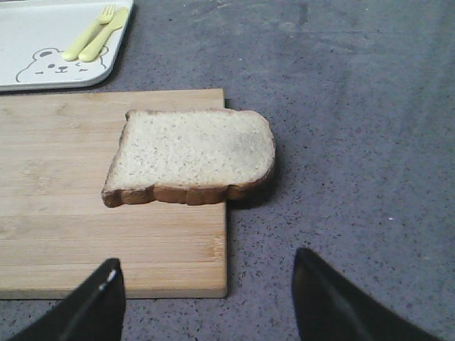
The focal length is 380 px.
In the gripper's forward direction, the gap from the tips to the bread at (196,157) measures 0.21 meters.
In the left-right direction, the bread at (196,157) is displaced from the claw by 0.01 meters to the left.
